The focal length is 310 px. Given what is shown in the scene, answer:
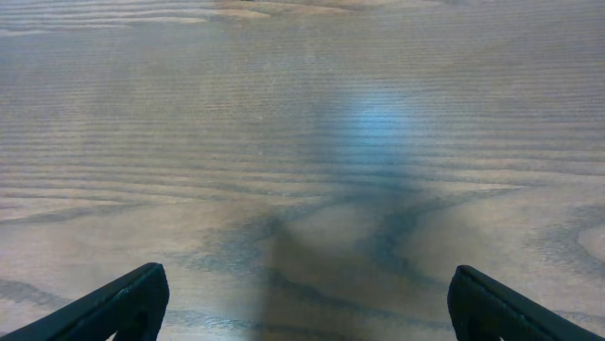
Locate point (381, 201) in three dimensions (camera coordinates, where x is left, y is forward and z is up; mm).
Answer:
(-51, 204, -20)

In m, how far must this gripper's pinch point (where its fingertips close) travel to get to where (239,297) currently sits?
0.107

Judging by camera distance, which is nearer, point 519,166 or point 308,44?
point 519,166

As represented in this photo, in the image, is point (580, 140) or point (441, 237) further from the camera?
point (580, 140)

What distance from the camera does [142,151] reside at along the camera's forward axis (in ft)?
0.770

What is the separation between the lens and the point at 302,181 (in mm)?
214

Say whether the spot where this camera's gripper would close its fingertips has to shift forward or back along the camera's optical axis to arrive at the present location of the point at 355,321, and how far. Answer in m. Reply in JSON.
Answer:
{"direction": "forward", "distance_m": 0.080}

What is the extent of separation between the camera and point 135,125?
0.805 ft

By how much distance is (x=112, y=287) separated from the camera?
2.94 inches

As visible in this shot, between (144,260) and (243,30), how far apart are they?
8.30 inches

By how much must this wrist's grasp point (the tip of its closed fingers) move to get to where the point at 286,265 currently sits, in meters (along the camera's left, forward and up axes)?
(0.010, 0.096, -0.025)

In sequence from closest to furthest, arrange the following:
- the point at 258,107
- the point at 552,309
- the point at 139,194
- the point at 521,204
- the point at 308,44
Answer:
1. the point at 552,309
2. the point at 521,204
3. the point at 139,194
4. the point at 258,107
5. the point at 308,44

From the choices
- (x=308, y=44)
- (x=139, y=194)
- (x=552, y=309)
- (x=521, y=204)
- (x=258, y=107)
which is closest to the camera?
(x=552, y=309)

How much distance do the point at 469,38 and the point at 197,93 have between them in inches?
9.22

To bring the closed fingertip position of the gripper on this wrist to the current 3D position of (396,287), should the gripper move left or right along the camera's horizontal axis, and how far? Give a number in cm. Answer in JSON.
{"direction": "right", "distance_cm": 5.5}

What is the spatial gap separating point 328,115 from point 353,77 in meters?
0.042

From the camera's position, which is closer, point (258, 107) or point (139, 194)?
point (139, 194)

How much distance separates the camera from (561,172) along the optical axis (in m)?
0.203

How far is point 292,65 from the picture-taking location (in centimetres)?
26.0

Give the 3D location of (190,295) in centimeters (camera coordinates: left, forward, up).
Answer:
(7.0, 18.8, -7.6)

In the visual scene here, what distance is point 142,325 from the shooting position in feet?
0.276

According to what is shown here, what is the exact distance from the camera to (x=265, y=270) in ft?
0.626

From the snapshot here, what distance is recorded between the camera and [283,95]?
247 millimetres

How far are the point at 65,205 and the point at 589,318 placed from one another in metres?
0.338

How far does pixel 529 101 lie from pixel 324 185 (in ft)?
0.550

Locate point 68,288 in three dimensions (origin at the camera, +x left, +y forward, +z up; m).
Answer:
(0.151, 0.194, -0.075)

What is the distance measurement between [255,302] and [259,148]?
0.346ft
